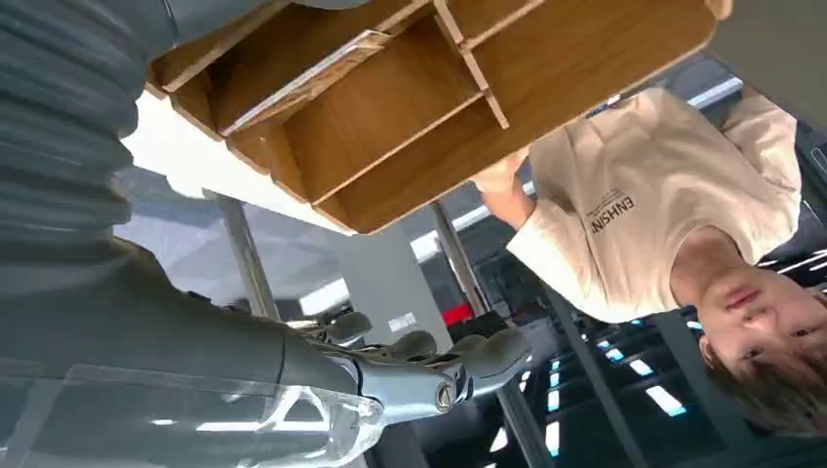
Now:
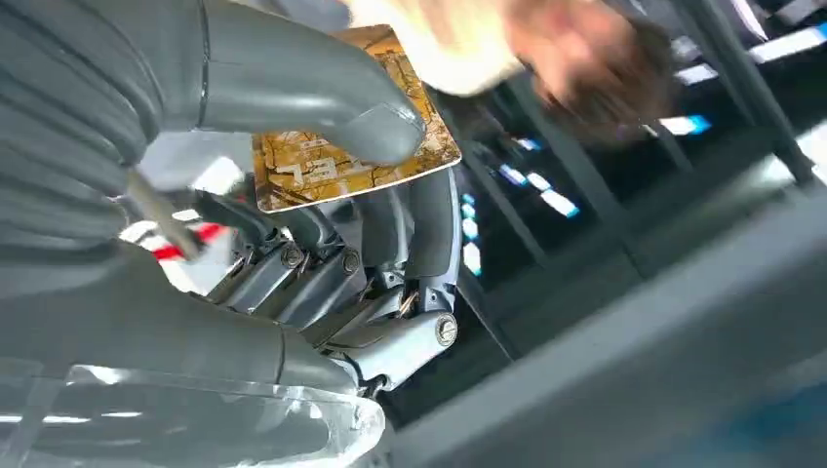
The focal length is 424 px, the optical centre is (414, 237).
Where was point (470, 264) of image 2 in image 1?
[549, 442]
